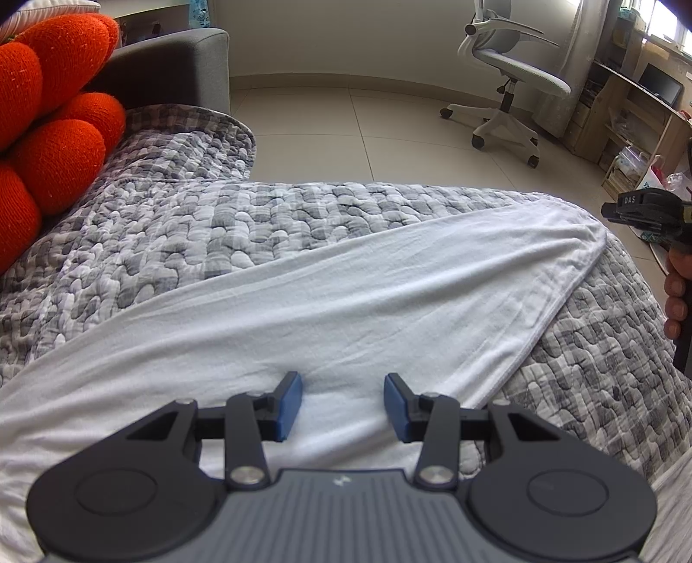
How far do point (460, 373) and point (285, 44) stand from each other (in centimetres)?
197.0

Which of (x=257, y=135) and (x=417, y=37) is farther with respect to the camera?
(x=417, y=37)

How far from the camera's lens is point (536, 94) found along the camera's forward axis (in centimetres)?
154.7

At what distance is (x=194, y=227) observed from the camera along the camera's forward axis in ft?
0.727

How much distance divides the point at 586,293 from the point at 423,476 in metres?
0.263

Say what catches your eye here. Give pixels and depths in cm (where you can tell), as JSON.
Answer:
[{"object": "white office chair", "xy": [510, 82], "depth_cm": 111.9}, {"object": "wooden desk", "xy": [636, 104]}, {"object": "grey quilted cover", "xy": [182, 230], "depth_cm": 21.9}, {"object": "tiled floor", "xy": [355, 121], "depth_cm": 130.5}, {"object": "white garment", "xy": [329, 303], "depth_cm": 19.4}]

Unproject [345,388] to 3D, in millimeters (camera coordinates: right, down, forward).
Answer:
(3, 43, 165)

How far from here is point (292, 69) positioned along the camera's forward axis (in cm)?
151.4

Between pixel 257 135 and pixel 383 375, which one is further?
pixel 257 135

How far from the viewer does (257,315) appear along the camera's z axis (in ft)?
0.602

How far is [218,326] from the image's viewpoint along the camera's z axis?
175 millimetres

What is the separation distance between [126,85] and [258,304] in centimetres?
45.4

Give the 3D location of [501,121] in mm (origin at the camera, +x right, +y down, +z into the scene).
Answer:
(808, -918, 1283)

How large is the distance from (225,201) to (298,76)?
5.924ft

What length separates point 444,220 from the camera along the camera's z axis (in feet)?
0.846

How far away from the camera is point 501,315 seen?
201 mm

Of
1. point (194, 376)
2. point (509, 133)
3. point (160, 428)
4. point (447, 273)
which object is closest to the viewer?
point (160, 428)

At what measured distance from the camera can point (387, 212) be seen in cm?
26.3
